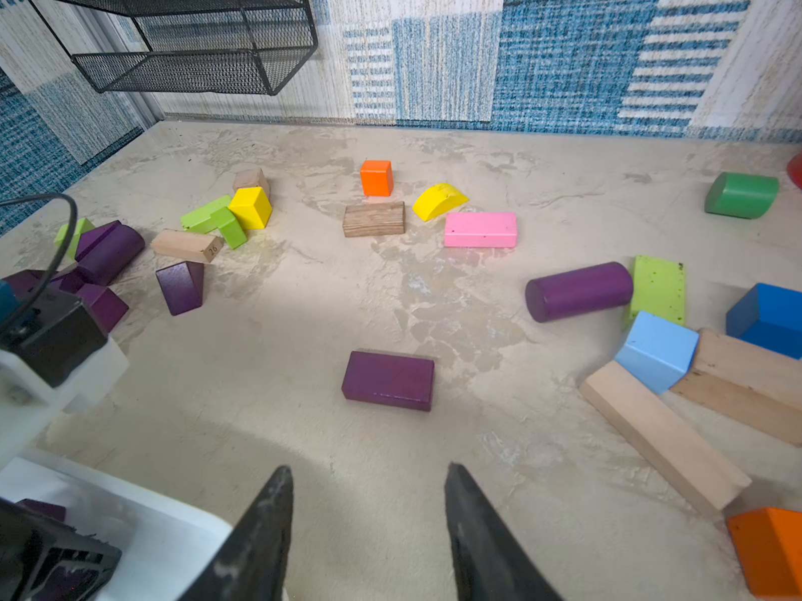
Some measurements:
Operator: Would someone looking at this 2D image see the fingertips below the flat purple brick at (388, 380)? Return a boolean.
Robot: true
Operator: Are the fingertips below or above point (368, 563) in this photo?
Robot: above
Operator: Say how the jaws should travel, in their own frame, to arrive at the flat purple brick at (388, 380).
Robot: right by 0.010 m / down by 0.058 m / forward by 0.116 m
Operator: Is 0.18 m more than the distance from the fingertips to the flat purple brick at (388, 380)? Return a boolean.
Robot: true
